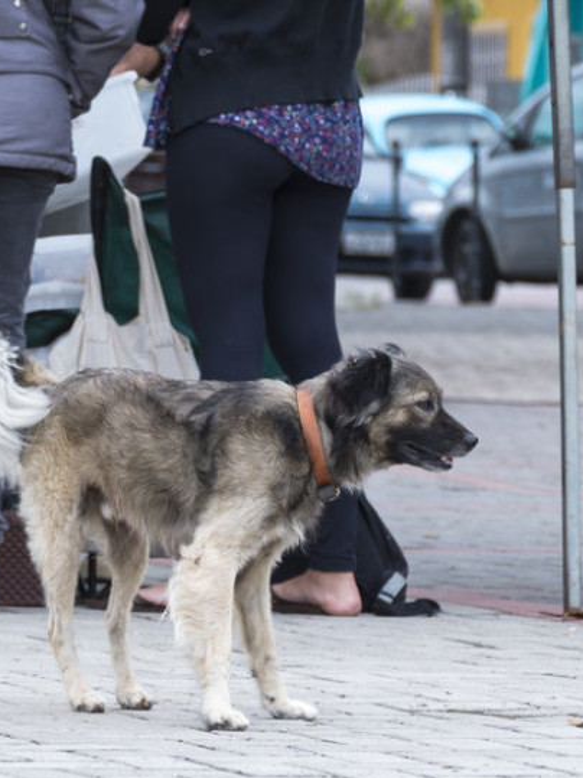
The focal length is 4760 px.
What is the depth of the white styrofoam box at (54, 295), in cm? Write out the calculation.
Edges: (26, 296), (83, 294)
Real size ~ 19.7 cm
Size in pixels = sqrt((83 - 26)**2 + (296 - 294)**2) = 57 px
Distance = focal length * real size / size in pixels = 4760 * 19.7 / 57 = 1645.1 cm
